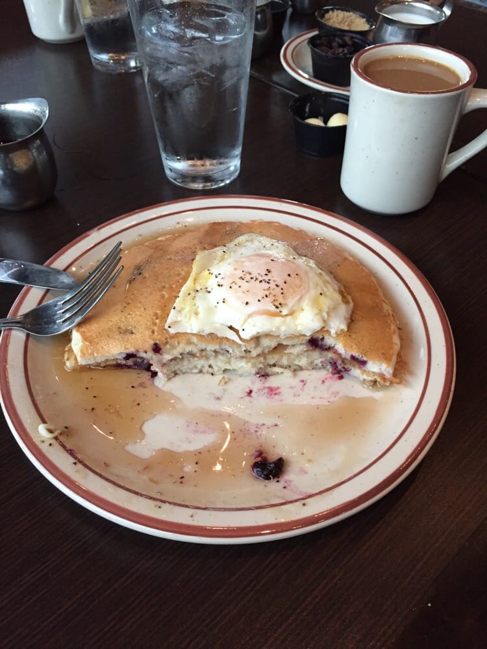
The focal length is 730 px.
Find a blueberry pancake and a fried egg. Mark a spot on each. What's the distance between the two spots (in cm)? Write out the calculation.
Blueberry pancake: pixel (241, 306), depth ≈ 45.2 cm
Fried egg: pixel (258, 293), depth ≈ 45.4 cm
Difference across the image ≈ 1.3 cm
Depth difference = 45.4 - 45.2 = 0.2 cm
Total distance = √(difference across the image² + depth difference²) = √(1.3² + 0.2²) = 1.3 cm
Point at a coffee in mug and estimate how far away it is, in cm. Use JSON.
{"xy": [412, 73], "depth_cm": 52.2}
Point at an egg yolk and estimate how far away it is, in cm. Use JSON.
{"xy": [262, 283], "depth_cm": 45.7}
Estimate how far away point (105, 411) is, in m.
0.435
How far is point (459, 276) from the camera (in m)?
0.511
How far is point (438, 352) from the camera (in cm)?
43.9
